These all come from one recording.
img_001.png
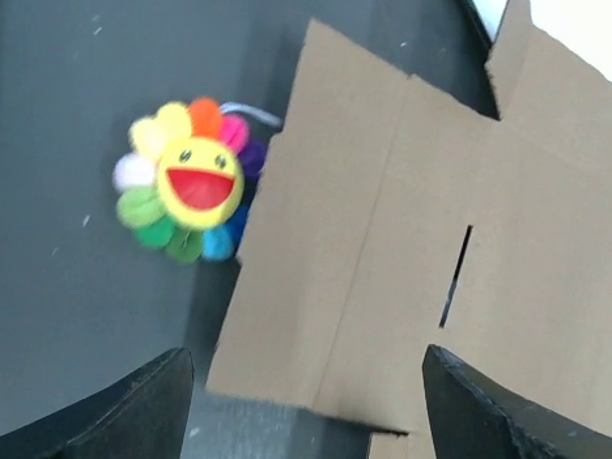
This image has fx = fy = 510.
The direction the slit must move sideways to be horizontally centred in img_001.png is left.
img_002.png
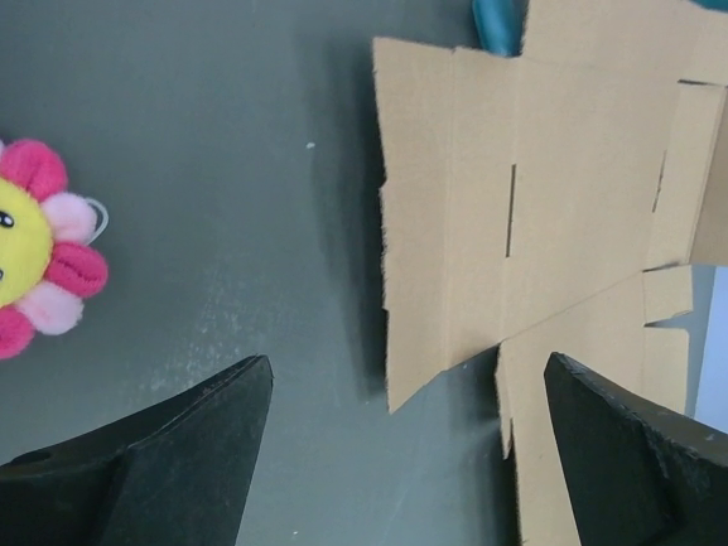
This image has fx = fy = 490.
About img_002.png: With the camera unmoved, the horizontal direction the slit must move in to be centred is left.
